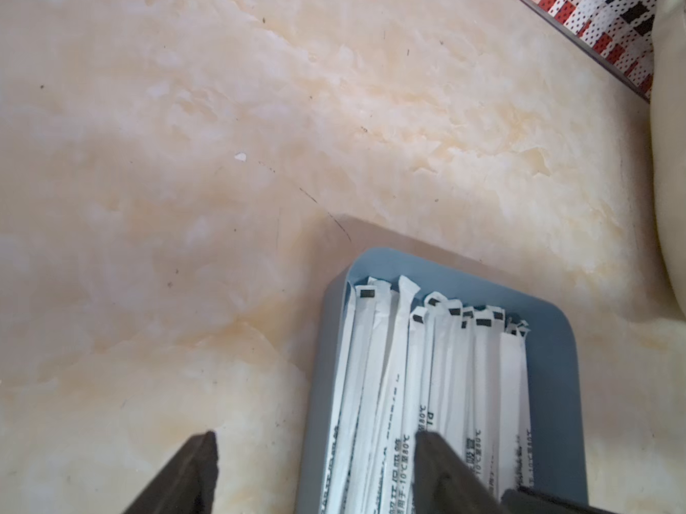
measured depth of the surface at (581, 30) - 20.0 in
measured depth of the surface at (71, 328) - 5.7 in
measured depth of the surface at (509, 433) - 9.7 in
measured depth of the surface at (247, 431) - 6.8 in
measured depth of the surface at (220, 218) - 7.4 in
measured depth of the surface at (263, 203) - 8.0 in
